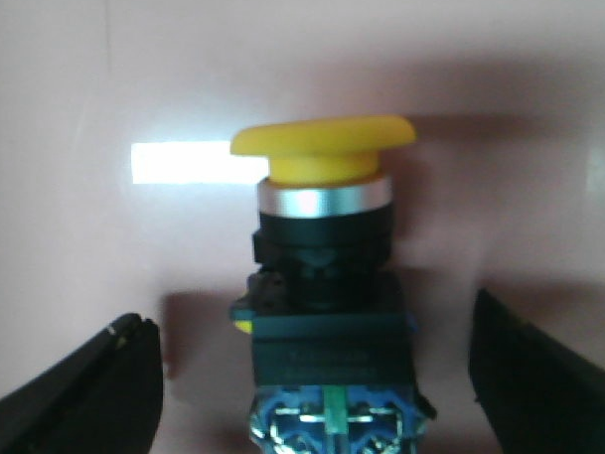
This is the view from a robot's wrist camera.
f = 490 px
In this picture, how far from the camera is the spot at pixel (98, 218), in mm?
around 133 mm

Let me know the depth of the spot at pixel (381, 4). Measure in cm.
around 11.7 cm

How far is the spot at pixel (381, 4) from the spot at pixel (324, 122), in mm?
around 44 mm

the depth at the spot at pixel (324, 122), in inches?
around 3.6 in

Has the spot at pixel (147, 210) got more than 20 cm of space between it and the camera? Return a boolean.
false

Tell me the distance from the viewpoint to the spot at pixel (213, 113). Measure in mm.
around 125 mm

